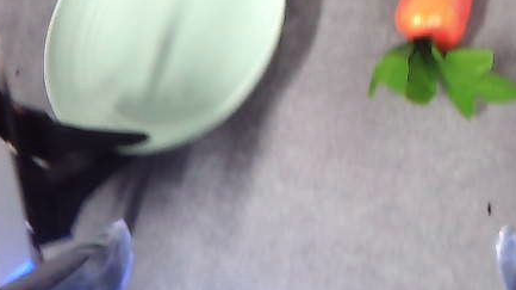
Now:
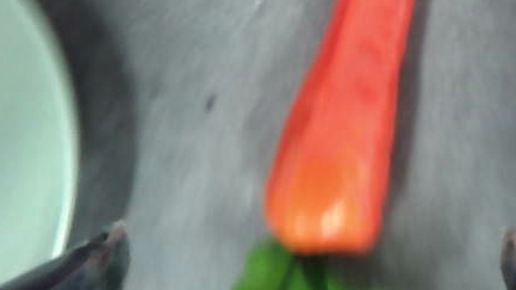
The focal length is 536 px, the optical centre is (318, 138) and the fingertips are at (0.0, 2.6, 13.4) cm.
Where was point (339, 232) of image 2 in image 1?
[437, 24]
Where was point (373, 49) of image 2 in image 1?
out of view
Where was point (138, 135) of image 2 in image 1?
[320, 4]
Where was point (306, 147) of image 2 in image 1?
out of view
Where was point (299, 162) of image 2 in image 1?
out of view
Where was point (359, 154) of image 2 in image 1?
out of view
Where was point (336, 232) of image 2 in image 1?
[436, 24]
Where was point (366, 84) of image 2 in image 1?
out of view
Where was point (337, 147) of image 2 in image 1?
out of view
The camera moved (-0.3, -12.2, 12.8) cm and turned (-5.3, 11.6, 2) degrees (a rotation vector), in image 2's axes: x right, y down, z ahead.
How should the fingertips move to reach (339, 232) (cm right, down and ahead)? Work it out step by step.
Same point in image 1: (437, 24)
Lens distortion: small
Without the rotation = (437, 24) rotated by (5.3, -11.6, -2) degrees = (323, -28)
Shift in y = -28 − 232 = -260 px
Pixels from centre = -28 − 138 = -166 px
Depth = (focal length × move down − pixels from centre × move ahead) ÷ shift = (536 × (-12.2) − (-166) × 12.8) ÷ (-260) = (-6539.2 − (-2124.8)) ÷ (-260) = -4414.4 ÷ (-260) = 17.0 cm
Right of the camera = (x − centre x) × depth ÷ focal length = (339 − 318) × 17.0 ÷ 536 = 0.7 cm
Down from the camera = (y − centre y) × depth ÷ focal length = (232 − 138) × 17.0 ÷ 536 = 3.0 cm
From the fingertips = (right, down, depth) − fingertips = (0.7, 3.0, 17.0) − (0.0, 2.6, 13.4) = (0.7, 0.4, 3.6) cm
Between the fingers? no
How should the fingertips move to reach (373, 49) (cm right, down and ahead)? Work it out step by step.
Same point in image 1: out of view, so can't triangulate
Depth by eye ≈ 18.4 cm
Right of the camera = (x − centre x) × depth ÷ focal length = (373 − 318) × 18.4 ÷ 536 = 1.9 cm
Down from the camera = (y − centre y) × depth ÷ focal length = (49 − 138) × 18.4 ÷ 536 = -3.1 cm
From the fingertips = (right, down, depth) − fingertips = (1.9, -3.1, 18.4) − (0.0, 2.6, 13.4) = (1.9, -5.7, 5.0) cm
Between the fingers? no
